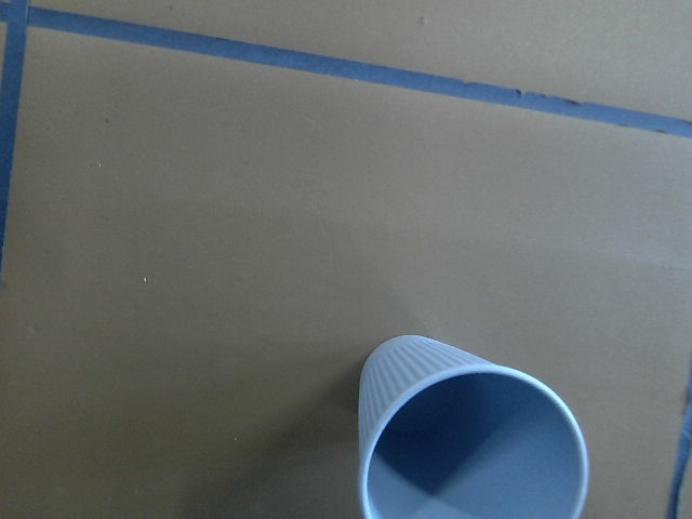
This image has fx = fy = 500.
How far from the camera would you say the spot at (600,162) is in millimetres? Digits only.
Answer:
289
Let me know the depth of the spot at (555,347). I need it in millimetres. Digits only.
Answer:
292
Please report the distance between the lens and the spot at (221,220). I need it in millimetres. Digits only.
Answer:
269
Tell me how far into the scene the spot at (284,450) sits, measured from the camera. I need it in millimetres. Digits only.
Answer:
279
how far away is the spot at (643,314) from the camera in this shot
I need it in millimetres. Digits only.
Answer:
296
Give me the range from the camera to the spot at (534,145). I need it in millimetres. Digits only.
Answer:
284
